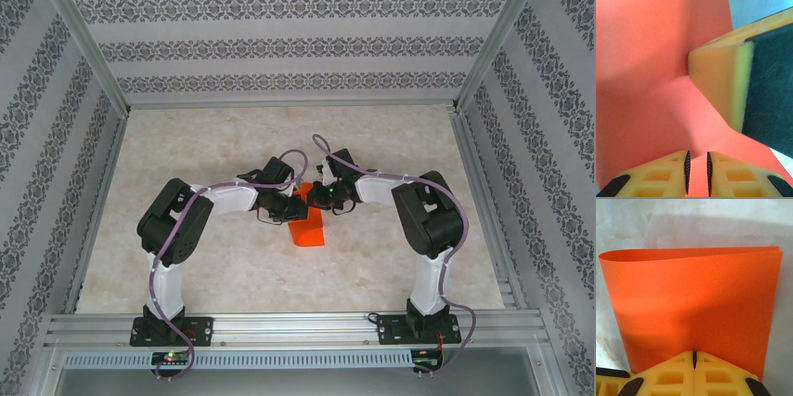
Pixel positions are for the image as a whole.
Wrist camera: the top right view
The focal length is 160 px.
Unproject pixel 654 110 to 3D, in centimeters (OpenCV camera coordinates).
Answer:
(-1.9, 0.6, 7.8)

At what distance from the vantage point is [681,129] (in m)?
0.089

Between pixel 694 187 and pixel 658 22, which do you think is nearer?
pixel 658 22

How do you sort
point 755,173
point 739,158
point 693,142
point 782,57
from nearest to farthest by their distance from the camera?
point 782,57 → point 755,173 → point 693,142 → point 739,158

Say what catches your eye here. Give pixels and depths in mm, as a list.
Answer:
- paper (630, 82): 70 mm

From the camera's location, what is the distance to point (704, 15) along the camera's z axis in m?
0.083

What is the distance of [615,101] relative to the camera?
68 mm

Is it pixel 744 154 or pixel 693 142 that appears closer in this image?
pixel 693 142

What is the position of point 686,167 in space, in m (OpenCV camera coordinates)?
(-0.004, 0.035, 0.082)

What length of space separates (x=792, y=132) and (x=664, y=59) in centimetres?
6.0

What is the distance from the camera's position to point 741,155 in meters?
0.131

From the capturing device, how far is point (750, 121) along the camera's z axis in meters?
0.058

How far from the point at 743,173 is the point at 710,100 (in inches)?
1.38

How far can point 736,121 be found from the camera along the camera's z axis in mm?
61

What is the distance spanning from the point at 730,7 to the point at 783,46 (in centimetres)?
6.4

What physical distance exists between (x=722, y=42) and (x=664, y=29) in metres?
0.028

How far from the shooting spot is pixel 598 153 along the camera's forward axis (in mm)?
69

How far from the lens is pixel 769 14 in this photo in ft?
0.376
